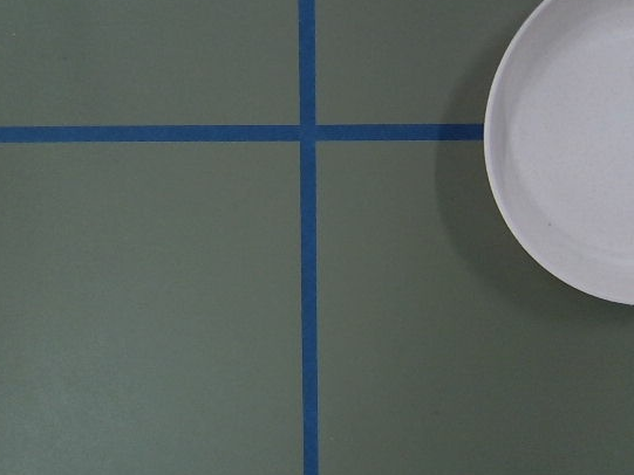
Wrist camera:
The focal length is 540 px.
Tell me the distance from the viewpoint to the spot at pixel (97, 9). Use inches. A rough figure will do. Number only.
12
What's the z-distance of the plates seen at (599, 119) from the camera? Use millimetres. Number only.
309
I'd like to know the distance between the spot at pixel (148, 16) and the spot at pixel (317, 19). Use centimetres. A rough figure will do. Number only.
10
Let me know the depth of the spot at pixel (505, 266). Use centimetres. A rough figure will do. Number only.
33
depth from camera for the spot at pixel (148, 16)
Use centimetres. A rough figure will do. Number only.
31
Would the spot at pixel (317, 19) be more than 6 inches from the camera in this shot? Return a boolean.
true
